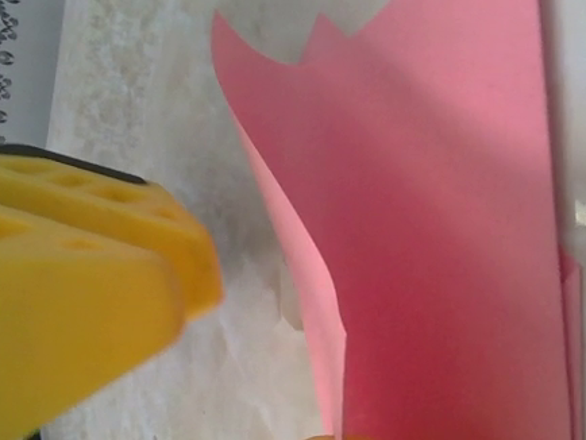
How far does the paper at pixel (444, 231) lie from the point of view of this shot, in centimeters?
Somewhere near 9.1 cm.
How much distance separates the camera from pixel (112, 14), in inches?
I'd estimate 13.5 in.
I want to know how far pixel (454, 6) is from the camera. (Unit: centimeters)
It's 9.7 cm away.
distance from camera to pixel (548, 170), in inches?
3.0 in or so.
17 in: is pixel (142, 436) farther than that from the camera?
No.
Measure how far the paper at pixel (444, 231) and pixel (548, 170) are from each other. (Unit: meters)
Straight line: 0.021 m.
